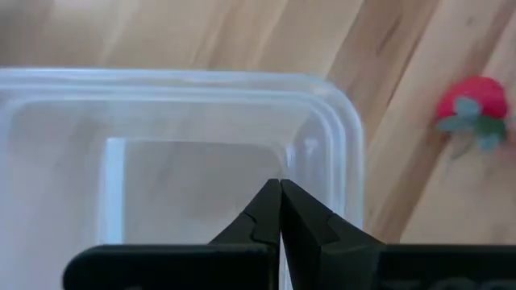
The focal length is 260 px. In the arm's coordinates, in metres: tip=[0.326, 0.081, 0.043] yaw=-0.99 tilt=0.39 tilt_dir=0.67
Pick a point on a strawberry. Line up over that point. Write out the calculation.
Strawberry: pixel (472, 109)
Where the gripper would land: (280, 180)
Gap right in the picture: about 0.120 m
Gap up in the picture: about 0.044 m
Picture right, in the arm's axes = (cos(yaw), sin(yaw)) = (cos(-0.99), sin(-0.99)) = (0.549, -0.836)
Picture up, in the arm's axes = (-sin(yaw), cos(yaw)) = (0.836, 0.549)
Move = gap right * picture right + gap up * picture up = 0.120 * (0.549, -0.836) + 0.044 * (0.836, 0.549) = (0.103, -0.076) m
New position = tip + move = (0.326, 0.081) + (0.103, -0.076) = (0.429, 0.005) m
Length of the move = sqrt(0.103^2 + (-0.076)^2) = 0.128 m
Already lined up (within 0.02 m)? 0.128 >= 0.02, so no
